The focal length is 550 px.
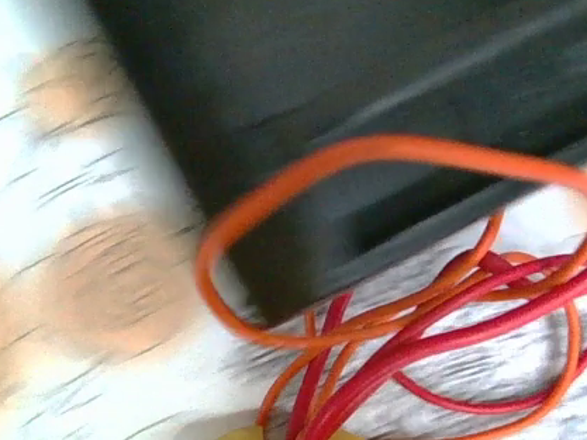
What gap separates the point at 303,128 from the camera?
0.062 m

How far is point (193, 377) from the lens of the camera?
0.098 metres

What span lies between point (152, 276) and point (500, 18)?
0.071 meters

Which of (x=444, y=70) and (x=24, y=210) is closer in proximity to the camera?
(x=444, y=70)

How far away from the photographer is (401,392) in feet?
0.323

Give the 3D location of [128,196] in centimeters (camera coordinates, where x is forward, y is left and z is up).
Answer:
(10.4, 3.1, 0.4)

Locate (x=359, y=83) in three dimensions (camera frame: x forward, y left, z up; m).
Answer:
(0.062, -0.007, 0.015)

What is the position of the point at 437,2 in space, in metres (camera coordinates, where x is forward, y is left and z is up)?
(0.109, -0.027, 0.042)

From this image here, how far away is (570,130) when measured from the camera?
0.072 metres

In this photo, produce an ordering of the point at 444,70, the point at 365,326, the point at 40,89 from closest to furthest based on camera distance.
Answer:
the point at 444,70
the point at 365,326
the point at 40,89

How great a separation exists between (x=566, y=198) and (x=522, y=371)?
0.034m

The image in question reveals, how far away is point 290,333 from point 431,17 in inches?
2.59

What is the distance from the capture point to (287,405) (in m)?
0.097

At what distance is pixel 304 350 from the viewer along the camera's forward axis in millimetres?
98

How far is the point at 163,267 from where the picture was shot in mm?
102

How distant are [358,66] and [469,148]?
0.146ft

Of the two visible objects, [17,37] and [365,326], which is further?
[17,37]

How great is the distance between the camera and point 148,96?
10.7 centimetres

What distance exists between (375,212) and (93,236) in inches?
2.33

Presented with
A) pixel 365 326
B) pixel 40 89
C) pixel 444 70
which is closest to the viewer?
pixel 444 70

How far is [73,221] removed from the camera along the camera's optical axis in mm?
103

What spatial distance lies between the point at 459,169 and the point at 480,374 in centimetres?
4.8

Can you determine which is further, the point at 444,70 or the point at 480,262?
the point at 480,262
